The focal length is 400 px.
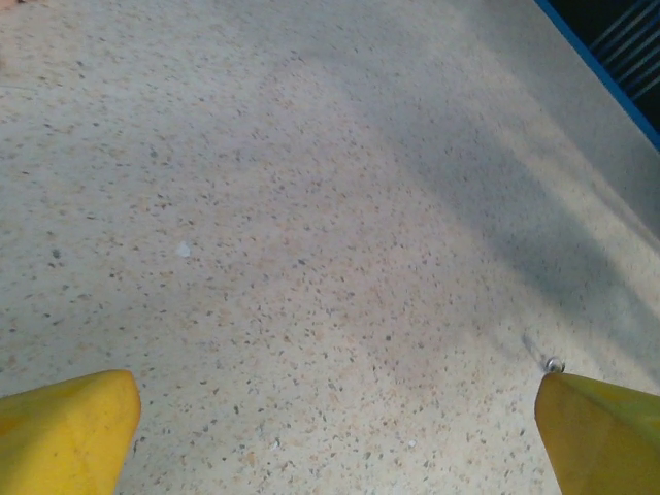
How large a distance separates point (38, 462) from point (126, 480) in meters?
0.140

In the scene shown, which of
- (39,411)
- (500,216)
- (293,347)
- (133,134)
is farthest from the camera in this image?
(500,216)

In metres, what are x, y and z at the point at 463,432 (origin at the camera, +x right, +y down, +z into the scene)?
(0.083, 0.116, 0.249)

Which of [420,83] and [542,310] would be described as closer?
[542,310]

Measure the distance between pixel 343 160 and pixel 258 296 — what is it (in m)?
0.136

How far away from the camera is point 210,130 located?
0.283 m

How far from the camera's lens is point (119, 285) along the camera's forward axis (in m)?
0.214

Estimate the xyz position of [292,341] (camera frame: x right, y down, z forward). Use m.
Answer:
(-0.022, 0.056, 0.235)

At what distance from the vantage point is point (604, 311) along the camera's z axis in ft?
1.156

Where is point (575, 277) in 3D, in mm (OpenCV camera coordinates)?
(222, 28, 359)

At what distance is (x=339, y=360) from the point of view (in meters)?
0.241

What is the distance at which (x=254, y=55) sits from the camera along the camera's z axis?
33.6 cm

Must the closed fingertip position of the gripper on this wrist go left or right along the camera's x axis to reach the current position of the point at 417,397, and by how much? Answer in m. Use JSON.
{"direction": "right", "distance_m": 0.053}

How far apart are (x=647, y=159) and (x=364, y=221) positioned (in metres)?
0.469

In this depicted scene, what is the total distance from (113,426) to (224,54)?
31.0 cm

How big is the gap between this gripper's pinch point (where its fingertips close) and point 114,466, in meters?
0.050

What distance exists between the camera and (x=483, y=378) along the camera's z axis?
0.273 m

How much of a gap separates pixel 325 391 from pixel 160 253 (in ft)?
0.405

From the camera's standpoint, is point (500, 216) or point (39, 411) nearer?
point (39, 411)

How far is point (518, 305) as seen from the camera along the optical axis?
0.316m

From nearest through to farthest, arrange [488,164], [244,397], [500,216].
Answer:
[244,397], [500,216], [488,164]

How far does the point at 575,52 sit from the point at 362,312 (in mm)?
614

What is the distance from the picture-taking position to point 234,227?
0.255 metres

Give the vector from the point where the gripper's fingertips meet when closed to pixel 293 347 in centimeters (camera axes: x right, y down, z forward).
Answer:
(-2.3, 2.4, 14.1)

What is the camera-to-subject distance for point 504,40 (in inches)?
20.91

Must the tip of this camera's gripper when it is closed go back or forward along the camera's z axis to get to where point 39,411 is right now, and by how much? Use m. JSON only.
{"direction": "back", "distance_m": 0.023}

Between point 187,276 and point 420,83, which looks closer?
point 187,276
